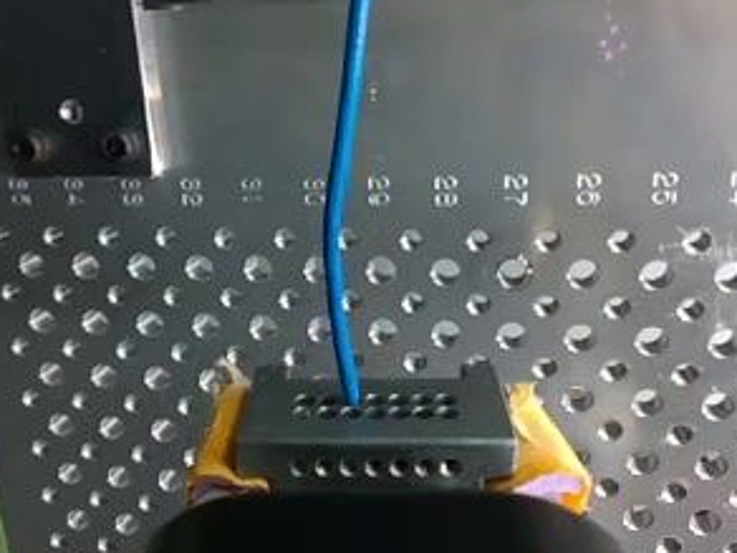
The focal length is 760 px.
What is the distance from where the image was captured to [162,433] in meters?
0.27

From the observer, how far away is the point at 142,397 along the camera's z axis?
26.3 centimetres

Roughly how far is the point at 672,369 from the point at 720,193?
0.174 ft

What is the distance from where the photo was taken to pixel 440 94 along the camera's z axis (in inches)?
8.50

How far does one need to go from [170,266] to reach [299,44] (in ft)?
0.27

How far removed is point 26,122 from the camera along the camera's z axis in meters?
0.24

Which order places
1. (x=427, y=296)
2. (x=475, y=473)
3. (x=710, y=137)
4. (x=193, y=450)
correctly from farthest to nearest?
1. (x=193, y=450)
2. (x=427, y=296)
3. (x=710, y=137)
4. (x=475, y=473)

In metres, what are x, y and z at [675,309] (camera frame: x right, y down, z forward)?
(0.088, 0.010, 0.221)

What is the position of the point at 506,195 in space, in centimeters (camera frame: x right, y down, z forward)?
(4.0, -2.3, 22.1)

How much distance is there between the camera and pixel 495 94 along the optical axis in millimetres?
213

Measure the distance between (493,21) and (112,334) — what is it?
0.519 feet

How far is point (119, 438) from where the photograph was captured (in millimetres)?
270

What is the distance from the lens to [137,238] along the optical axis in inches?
9.70

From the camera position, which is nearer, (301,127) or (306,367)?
(301,127)

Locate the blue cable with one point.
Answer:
[341,195]

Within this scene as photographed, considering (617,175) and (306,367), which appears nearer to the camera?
(617,175)

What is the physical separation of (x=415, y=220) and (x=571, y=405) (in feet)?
0.25

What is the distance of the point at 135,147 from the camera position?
0.23 meters
